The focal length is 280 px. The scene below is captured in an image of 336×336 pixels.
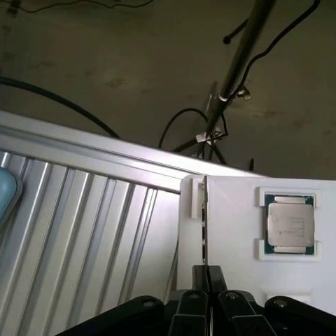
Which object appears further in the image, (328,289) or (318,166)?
(318,166)

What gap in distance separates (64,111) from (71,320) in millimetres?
1065

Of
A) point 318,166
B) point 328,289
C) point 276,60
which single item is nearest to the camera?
point 328,289

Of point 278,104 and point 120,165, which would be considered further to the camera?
point 278,104

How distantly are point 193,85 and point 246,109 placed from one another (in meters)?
0.257

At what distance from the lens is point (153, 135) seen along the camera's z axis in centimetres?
116.2

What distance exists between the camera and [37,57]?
48.34 inches

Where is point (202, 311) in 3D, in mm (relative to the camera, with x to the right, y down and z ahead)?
(12, 51, 95)

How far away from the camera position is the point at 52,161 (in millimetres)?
270

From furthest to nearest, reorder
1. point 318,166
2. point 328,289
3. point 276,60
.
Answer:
point 276,60 > point 318,166 > point 328,289

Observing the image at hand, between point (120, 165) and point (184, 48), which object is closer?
point (120, 165)

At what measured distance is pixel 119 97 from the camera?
119.6cm

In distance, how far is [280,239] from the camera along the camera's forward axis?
0.235 m

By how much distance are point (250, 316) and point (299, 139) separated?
1.206m

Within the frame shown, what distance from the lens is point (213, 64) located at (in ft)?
4.000

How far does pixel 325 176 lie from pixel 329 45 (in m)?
0.631

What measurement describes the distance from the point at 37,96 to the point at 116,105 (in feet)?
1.077

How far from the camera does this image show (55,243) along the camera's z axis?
0.851 feet

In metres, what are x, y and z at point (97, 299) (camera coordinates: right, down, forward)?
(-0.064, 0.120, 0.252)

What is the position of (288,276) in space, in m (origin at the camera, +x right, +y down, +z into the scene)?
(0.110, 0.099, 0.241)

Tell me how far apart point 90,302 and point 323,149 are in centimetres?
117.9

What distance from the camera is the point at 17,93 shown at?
1200 mm

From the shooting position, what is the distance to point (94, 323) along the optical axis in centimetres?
8.8
